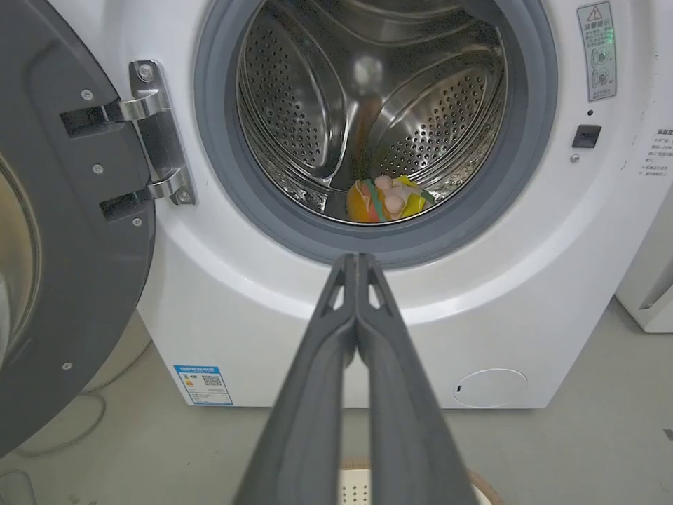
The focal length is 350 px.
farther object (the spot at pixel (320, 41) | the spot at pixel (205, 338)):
The spot at pixel (320, 41).
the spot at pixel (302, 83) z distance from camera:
666 mm.
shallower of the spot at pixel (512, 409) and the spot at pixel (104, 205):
The spot at pixel (104, 205).
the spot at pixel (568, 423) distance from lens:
559 mm.
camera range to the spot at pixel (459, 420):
578 mm.
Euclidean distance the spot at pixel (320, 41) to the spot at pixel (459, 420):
721 mm.
